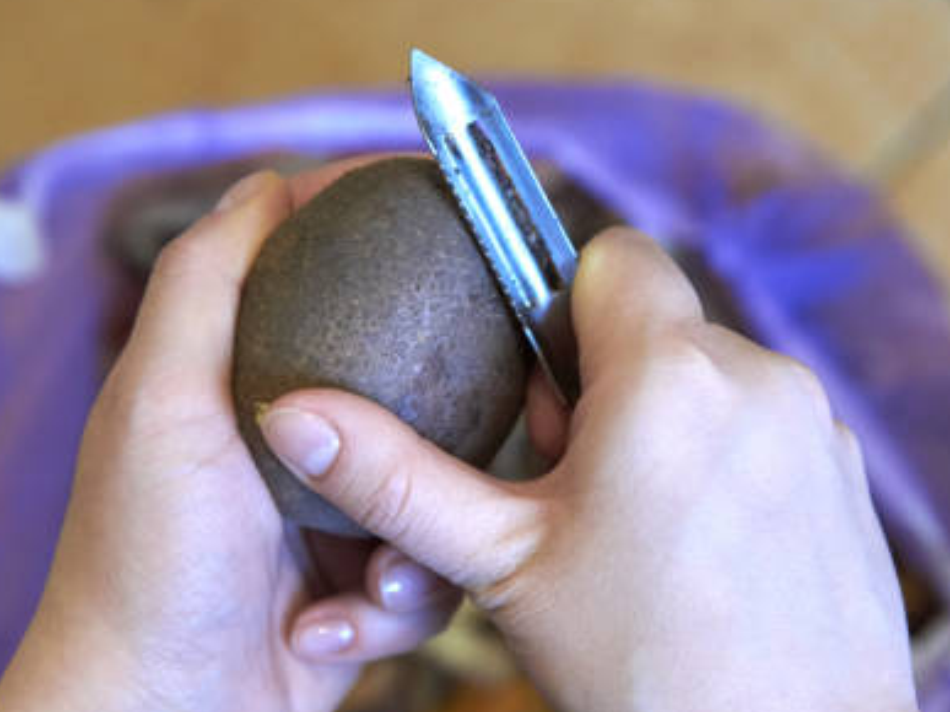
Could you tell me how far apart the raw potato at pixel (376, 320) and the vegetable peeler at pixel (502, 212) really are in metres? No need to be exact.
0.03m
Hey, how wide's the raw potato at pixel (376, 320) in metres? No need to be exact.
0.06m
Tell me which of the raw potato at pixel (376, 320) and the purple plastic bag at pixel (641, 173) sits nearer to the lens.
The raw potato
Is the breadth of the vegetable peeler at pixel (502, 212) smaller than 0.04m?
Yes
